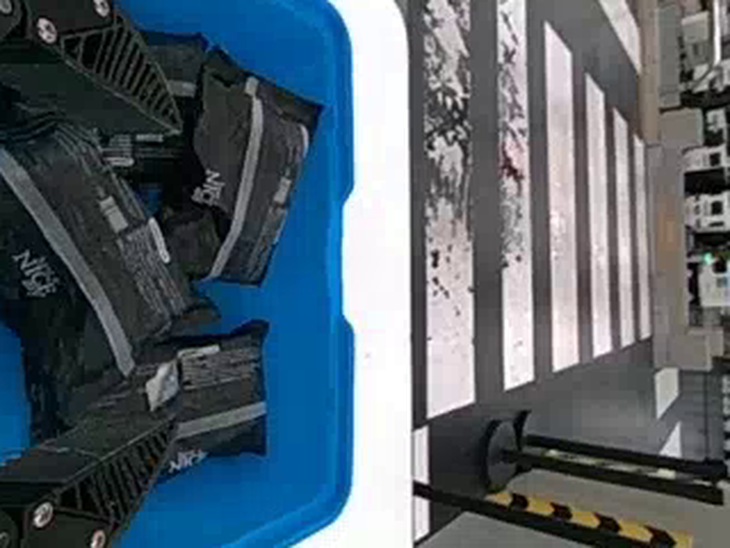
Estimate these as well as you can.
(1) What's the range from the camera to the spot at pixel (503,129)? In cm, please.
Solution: roughly 259.2 cm
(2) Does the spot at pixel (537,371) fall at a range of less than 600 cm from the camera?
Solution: yep
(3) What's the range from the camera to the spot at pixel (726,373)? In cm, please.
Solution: roughly 1164.9 cm
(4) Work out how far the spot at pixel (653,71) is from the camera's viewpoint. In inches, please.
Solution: roughly 227.2 in
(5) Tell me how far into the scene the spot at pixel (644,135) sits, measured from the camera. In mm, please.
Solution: roughly 5730 mm
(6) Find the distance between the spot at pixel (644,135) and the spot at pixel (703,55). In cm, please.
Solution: roughly 329.2 cm
